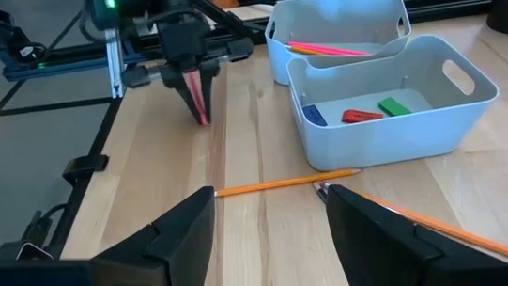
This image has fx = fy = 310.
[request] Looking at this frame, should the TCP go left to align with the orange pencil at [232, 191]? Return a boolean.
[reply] True
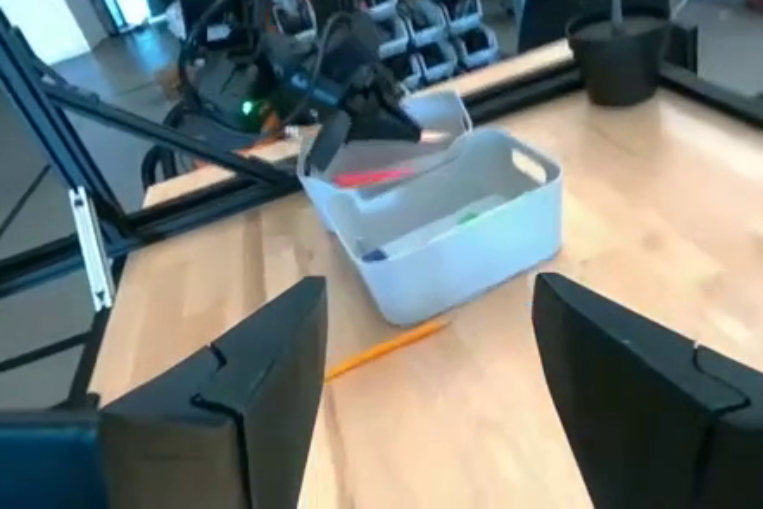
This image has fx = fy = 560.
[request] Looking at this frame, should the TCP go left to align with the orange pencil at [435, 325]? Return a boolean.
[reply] False
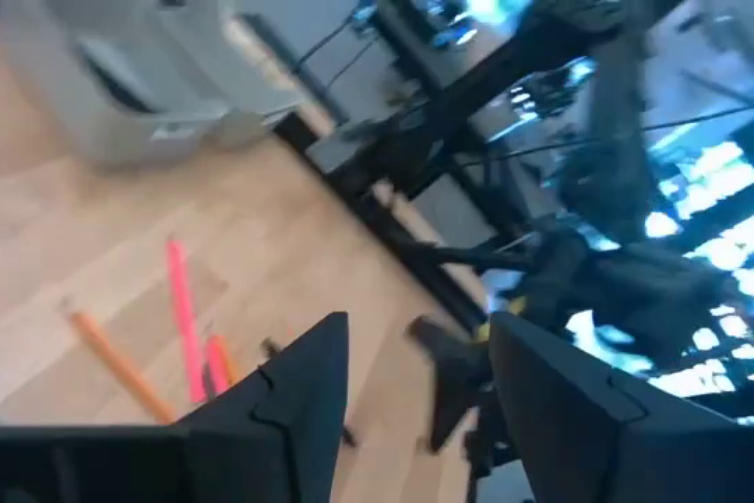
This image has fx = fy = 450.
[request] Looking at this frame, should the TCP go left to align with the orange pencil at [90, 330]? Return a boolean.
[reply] True
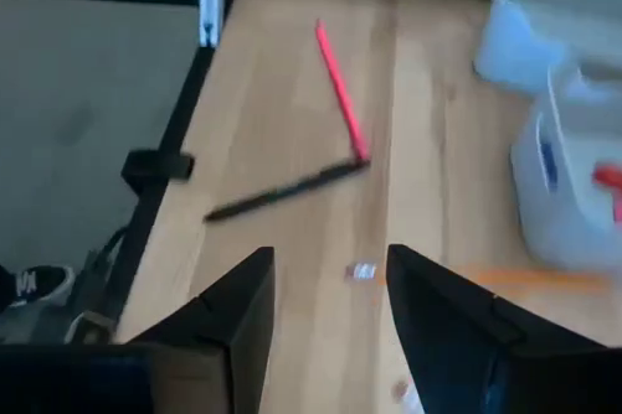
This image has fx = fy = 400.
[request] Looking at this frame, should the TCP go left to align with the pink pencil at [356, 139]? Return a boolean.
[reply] False
